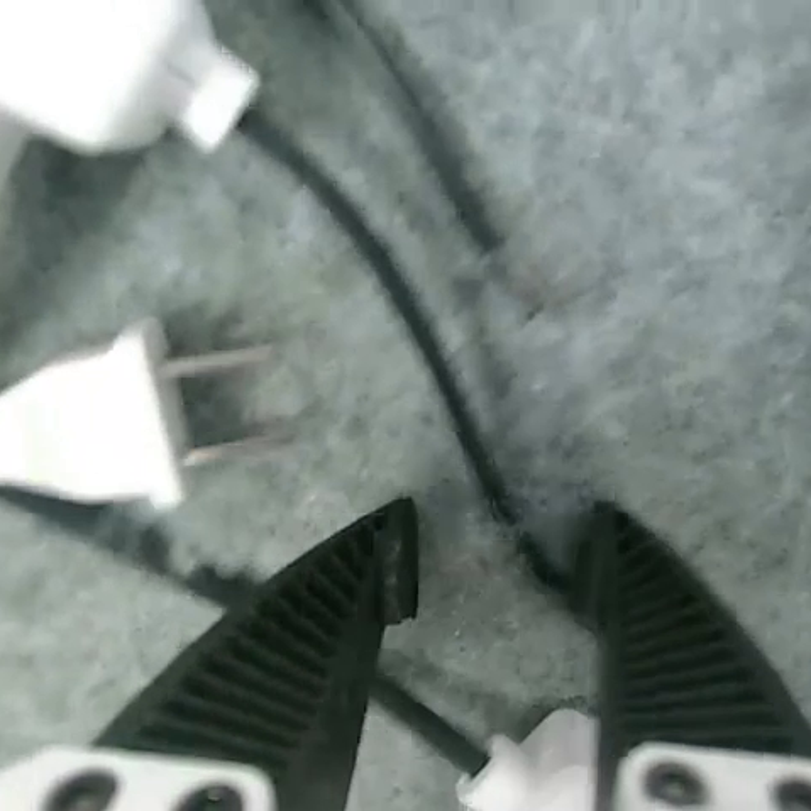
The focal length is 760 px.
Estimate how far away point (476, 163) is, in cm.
10.6
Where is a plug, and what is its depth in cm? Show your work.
Pixel: (78, 430)
Edge pixels: (88, 503), (99, 348)
Apparent size = √((99 - 88)² + (503 - 348)²) = 155 px
Real size ≈ 2.1 cm
Distance from the camera = focal length × real size / apparent size = 760 × 2.1 / 155 = 10.3 cm
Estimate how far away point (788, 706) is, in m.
0.085
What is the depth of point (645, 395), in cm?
11.9
